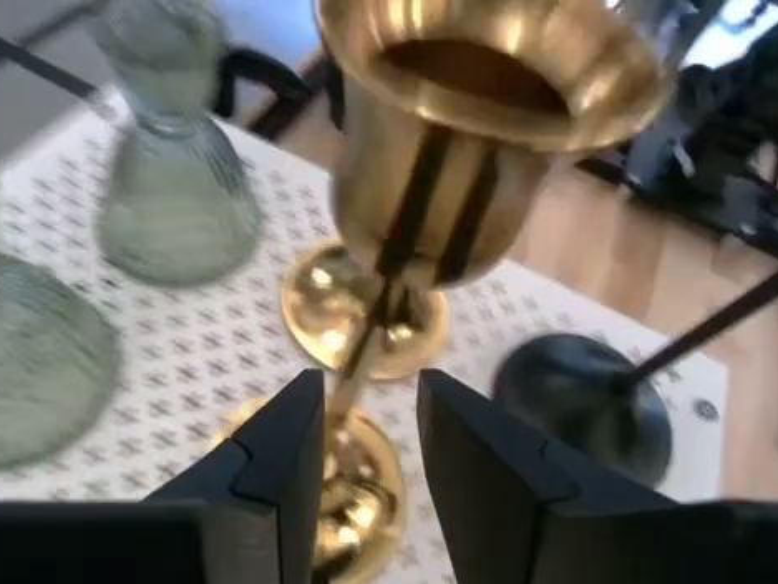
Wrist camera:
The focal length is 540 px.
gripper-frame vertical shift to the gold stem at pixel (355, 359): Down: 3 cm.
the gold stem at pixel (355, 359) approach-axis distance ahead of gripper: 8 cm.
